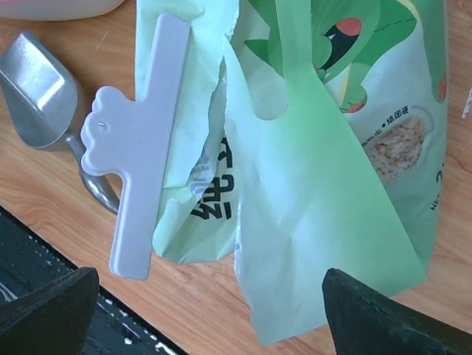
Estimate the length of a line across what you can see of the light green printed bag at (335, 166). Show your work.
True size ≈ 14.1 cm
Opposite edges: (219, 155), (442, 177)
Apparent size = sqrt((442 - 219)^2 + (177 - 155)^2) = 224 px
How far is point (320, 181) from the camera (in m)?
0.190
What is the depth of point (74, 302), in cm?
13.0
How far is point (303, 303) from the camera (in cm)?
19.0
